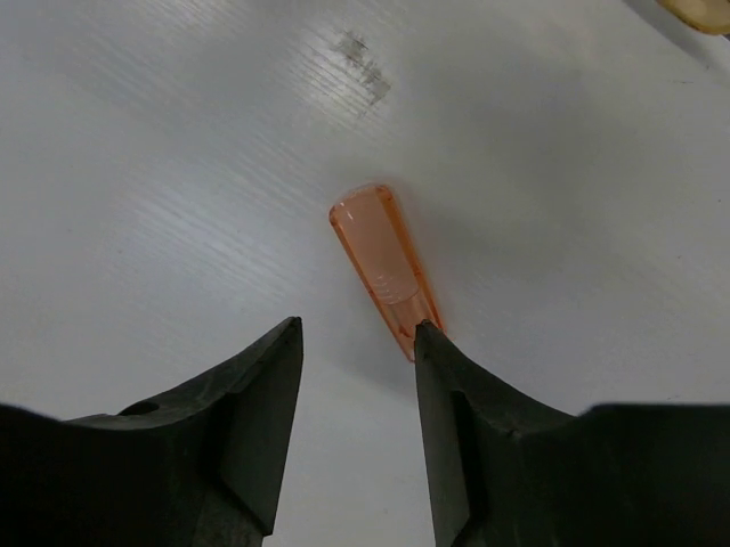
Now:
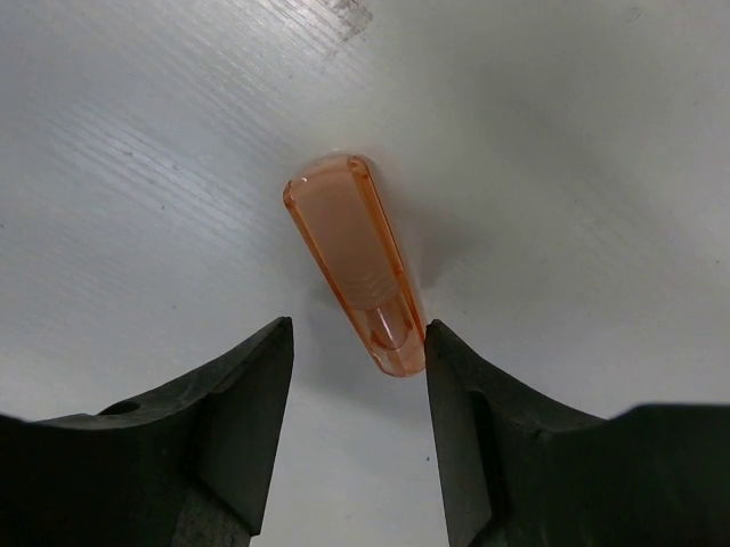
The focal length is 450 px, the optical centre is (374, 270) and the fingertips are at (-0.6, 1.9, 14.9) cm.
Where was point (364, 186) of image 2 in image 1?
[390, 206]
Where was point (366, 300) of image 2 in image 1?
[392, 297]
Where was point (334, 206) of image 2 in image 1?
[366, 223]
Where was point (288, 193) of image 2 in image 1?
[332, 214]
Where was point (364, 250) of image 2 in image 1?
[390, 255]
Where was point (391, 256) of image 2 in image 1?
[412, 261]
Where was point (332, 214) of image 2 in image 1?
[365, 228]
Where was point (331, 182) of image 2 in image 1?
[363, 205]
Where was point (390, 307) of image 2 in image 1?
[412, 302]
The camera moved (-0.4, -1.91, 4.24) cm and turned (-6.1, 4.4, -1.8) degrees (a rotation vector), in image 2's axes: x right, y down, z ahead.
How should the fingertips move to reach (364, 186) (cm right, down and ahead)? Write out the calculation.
Same point in image 1: (390, 206)
Lens distortion: small
Corrected for the turn = (390, 206) rotated by (6.1, -4.4, 1.8) degrees = (358, 156)
Shift in y = 156 − 186 = -30 px
Pixels from centre = 156 − 270 = -114 px
Depth = (focal length × move down − pixels from centre × move ahead) / shift = (450 × (-1.91) − (-114) × 4.24) / (-30) = (-859.5 − (-483.36)) / (-30) = -376.14 / (-30) = 12.5 cm
Right of the camera = (x − centre x) × depth / focal length = (364 − 374) × 12.5 / 450 = -0.3 cm
Down from the camera = (y − centre y) × depth / focal length = (186 − 270) × 12.5 / 450 = -2.3 cm
From the fingertips = (right, down, depth) − fingertips = (-0.3, -2.3, 12.5) − (-0.6, 1.9, 14.9) = (0.3, -4.2, -2.4) cm
Between the fingers? no
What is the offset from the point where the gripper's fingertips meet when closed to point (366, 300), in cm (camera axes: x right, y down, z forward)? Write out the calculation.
Same point in image 1: (392, 297)
Lens distortion: small
Corrected for the turn = (392, 297) rotated by (6.1, -4.4, 1.8) degrees = (357, 249)
Shift in y = 249 − 300 = -51 px
Pixels from centre = 249 − 270 = -21 px
Depth = (focal length × move down − pixels from centre × move ahead) / shift = (450 × (-1.91) − (-21) × 4.24) / (-51) = (-859.5 − (-89.04)) / (-51) = -770.46 / (-51) = 15.1 cm
Right of the camera = (x − centre x) × depth / focal length = (366 − 374) × 15.1 / 450 = -0.3 cm
Down from the camera = (y − centre y) × depth / focal length = (300 − 270) × 15.1 / 450 = 1.0 cm
From the fingertips = (right, down, depth) − fingertips = (-0.3, 1.0, 15.1) − (-0.6, 1.9, 14.9) = (0.3, -0.9, 0.2) cm
Between the fingers? maybe
